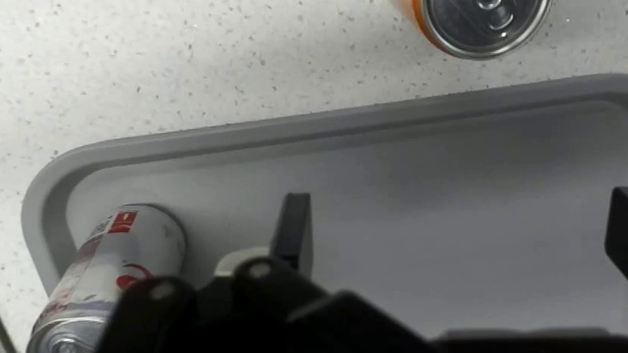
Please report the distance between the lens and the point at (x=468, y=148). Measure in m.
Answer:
That's 0.349 metres.
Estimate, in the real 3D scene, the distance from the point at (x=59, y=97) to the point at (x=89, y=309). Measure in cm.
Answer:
Just about 12.9 centimetres.
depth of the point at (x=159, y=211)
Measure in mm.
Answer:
About 349 millimetres from the camera.
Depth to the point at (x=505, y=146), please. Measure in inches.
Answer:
Roughly 13.7 inches.
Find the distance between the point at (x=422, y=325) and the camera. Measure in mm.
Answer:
409 millimetres, roughly.
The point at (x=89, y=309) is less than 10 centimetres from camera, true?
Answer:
No.
